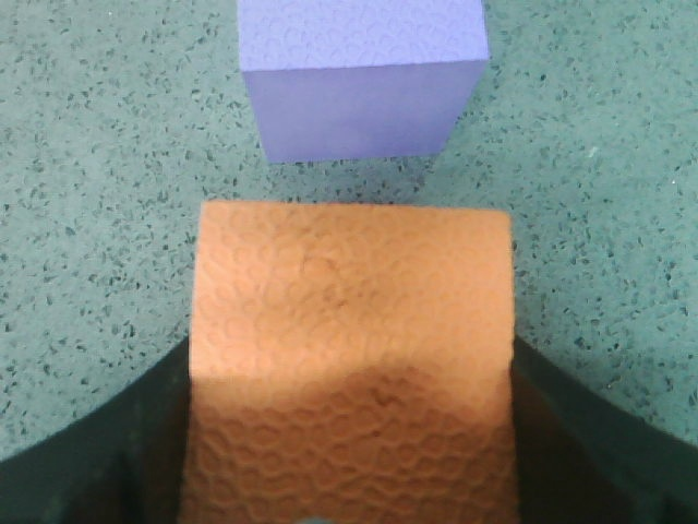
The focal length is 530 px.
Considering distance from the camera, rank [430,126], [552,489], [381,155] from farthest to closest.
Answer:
1. [381,155]
2. [430,126]
3. [552,489]

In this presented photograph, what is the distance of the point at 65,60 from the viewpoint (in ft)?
0.639

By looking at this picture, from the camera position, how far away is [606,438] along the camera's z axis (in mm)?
74

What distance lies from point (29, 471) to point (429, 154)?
0.151 meters

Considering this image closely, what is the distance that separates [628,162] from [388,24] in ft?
0.359

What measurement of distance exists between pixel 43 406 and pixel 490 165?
16.6cm

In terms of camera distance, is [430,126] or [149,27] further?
[149,27]

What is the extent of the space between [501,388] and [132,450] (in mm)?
61

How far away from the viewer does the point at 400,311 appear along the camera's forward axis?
98mm

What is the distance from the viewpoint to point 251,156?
0.187 metres

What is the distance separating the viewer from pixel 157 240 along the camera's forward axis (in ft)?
0.590

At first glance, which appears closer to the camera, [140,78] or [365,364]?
[365,364]

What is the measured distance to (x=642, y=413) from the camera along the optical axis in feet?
0.561

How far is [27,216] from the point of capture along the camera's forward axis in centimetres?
18.1

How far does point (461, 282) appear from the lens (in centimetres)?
10.0

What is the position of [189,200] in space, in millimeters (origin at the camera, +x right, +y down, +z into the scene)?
(-55, -13, 183)

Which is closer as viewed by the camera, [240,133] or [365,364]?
[365,364]

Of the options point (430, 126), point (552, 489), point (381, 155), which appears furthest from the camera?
point (381, 155)

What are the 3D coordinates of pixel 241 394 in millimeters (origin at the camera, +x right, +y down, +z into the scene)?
(-19, 27, 93)

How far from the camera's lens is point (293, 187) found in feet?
0.607

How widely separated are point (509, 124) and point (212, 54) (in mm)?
111

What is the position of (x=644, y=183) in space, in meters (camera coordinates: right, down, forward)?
(0.103, -0.019, 0.189)

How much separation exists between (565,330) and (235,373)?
0.403 ft
